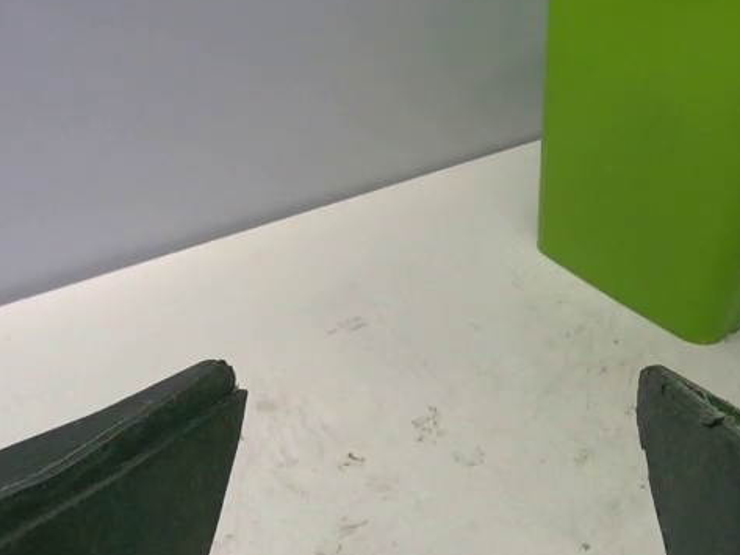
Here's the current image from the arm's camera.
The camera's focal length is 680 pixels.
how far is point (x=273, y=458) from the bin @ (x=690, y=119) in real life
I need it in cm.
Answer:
Straight line: 41.9 centimetres.
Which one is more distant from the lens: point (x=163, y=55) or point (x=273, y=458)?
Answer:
Point (x=163, y=55).
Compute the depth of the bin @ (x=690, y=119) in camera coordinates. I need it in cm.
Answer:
Somewhere near 49.9 centimetres.
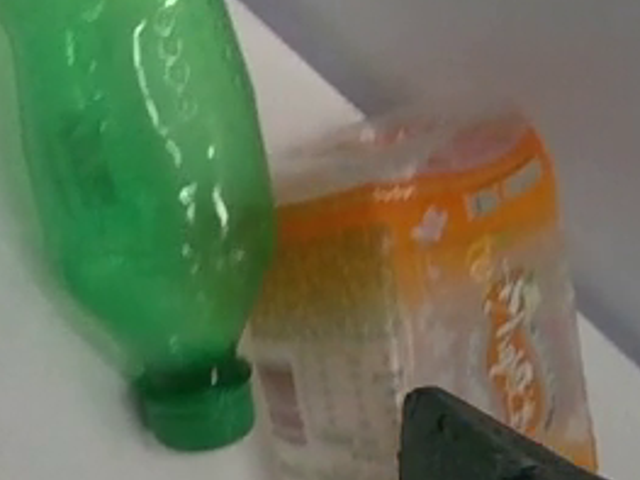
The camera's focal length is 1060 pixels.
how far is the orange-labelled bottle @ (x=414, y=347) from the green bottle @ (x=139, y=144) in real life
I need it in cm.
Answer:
Straight line: 9.3 centimetres.
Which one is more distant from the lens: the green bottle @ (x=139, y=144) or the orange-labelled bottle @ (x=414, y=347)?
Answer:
The orange-labelled bottle.
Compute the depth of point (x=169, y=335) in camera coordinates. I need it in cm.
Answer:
Somewhere near 27.2 centimetres.
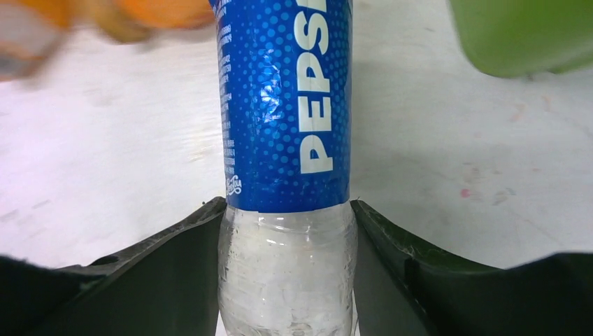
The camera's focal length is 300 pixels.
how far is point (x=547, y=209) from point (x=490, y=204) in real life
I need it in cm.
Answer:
Straight line: 3.1 centimetres.
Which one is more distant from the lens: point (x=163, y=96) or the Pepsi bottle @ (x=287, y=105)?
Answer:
Point (x=163, y=96).
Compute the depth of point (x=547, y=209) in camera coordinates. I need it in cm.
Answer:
Somewhere near 17.7 centimetres.
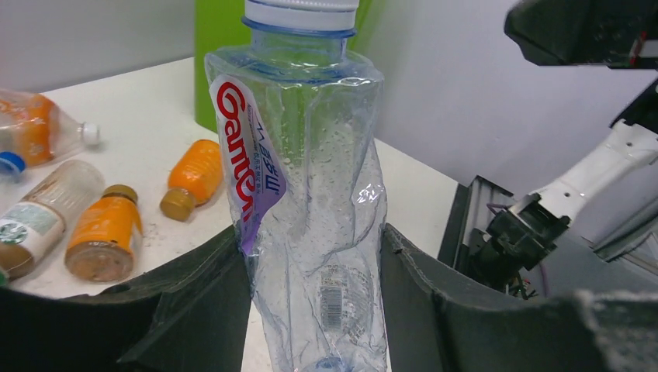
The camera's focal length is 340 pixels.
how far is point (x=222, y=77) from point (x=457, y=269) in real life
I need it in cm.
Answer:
Straight line: 53.7 centimetres.
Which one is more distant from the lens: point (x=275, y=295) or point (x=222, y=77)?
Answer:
Point (x=275, y=295).
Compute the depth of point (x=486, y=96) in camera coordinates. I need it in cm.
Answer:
Somewhere near 71.0 centimetres.
